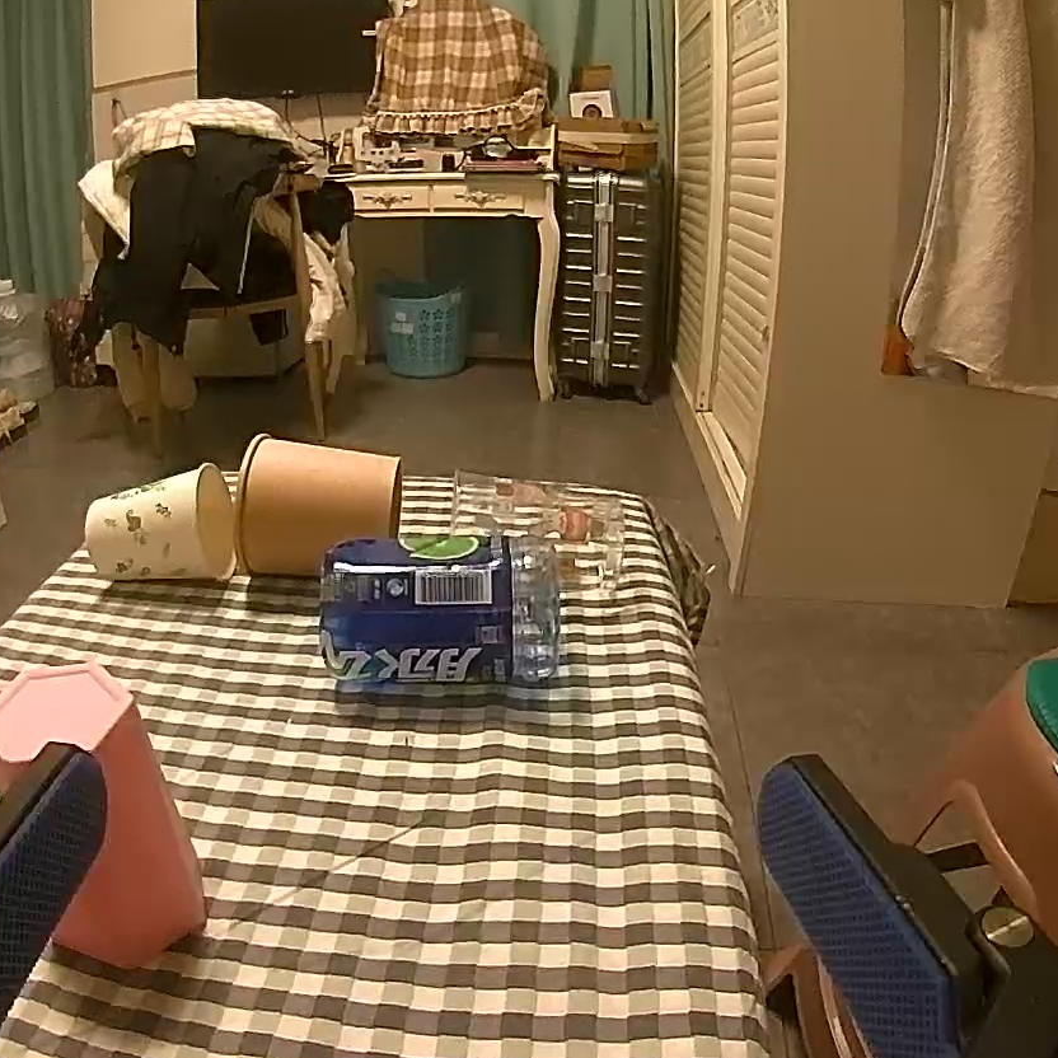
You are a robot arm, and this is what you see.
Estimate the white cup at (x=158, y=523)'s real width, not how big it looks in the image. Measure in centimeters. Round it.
6
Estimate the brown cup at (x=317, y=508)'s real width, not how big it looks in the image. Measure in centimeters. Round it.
9
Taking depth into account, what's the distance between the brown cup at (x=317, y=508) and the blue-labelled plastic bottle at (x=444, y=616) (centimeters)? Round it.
12
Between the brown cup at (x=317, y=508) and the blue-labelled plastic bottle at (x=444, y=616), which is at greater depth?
brown cup
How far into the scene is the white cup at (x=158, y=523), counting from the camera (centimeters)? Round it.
44
